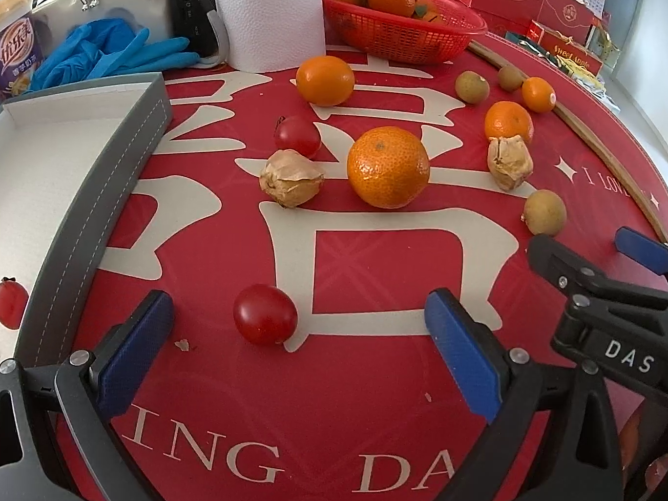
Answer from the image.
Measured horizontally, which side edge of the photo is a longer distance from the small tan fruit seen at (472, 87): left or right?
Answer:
Left.
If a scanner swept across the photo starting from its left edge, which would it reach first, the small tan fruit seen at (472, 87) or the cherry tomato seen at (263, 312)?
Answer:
The cherry tomato.
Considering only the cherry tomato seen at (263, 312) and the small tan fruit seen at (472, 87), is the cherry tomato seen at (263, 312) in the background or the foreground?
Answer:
The foreground.
